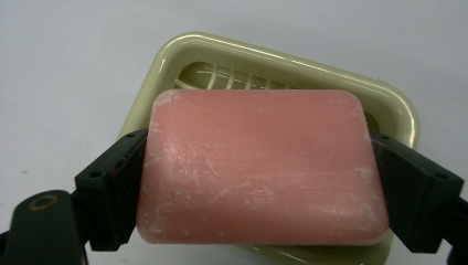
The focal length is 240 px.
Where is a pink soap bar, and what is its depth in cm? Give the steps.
Pixel: (261, 176)
Opposite edges: (145, 167), (375, 167)
Apparent size = 375 - 145 = 230 px
Real size ≈ 7.1 cm
Distance from the camera = focal length × real size / apparent size = 240 × 7.1 / 230 = 7.4 cm
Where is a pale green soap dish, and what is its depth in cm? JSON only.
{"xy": [203, 61], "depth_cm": 12.7}
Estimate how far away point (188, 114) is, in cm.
8.0
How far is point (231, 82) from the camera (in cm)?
12.8
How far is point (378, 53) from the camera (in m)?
0.138
